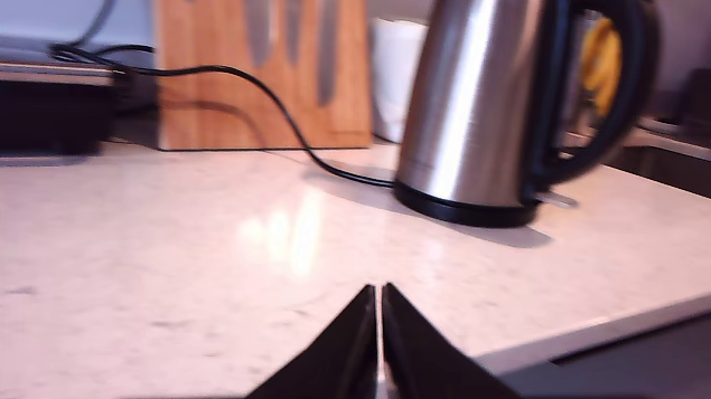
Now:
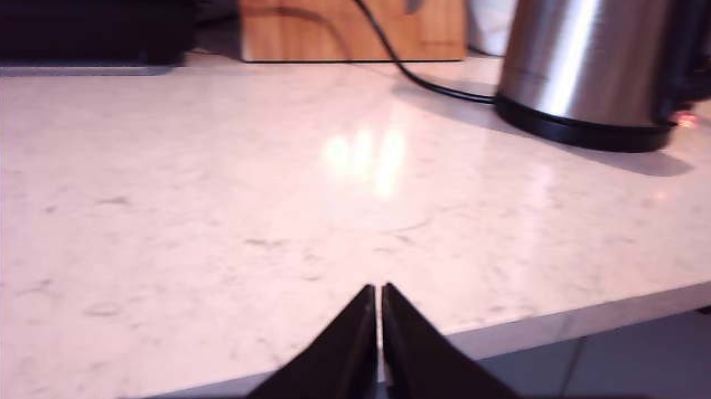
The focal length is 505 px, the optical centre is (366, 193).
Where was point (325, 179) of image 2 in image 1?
[232, 261]
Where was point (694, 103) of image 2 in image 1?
[551, 185]
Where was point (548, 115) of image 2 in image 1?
[436, 198]
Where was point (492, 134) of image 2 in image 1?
[389, 215]
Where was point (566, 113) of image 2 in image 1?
[450, 196]
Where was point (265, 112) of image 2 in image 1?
[179, 199]
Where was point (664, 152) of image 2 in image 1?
[530, 227]
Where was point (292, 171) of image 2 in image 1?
[201, 255]
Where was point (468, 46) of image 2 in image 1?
[374, 134]
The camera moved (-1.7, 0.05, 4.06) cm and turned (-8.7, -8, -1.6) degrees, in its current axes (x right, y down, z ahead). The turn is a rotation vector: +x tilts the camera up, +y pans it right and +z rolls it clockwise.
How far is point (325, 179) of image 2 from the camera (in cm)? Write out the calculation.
In image 1: (232, 261)
Lens distortion: small
Without the rotation = (232, 261) rotated by (8.7, 8, 1.6) degrees = (305, 180)
Disparity in x = 305 − 325 = -20 px
Pixels from centre = 305 − 366 = -61 px
Depth = (focal length × move right − pixels from centre × move ahead) / disparity = (505 × (-1.7) − (-61) × 4.06) / (-20) = (-858.5 − (-247.66)) / (-20) = -610.84 / (-20) = 30.5 cm
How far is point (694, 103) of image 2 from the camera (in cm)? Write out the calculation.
In image 1: (551, 185)
Lens distortion: small
Without the rotation = (551, 185) rotated by (8.7, 8, 1.6) degrees = (641, 111)
Disparity in x = 641 − 694 = -53 px
Pixels from centre = 641 − 366 = 275 px
Depth = (focal length × move right − pixels from centre × move ahead) / disparity = (505 × (-1.7) − 275 × 4.06) / (-53) = (-858.5 − 1116.5) / (-53) = -1975 / (-53) = 37.3 cm
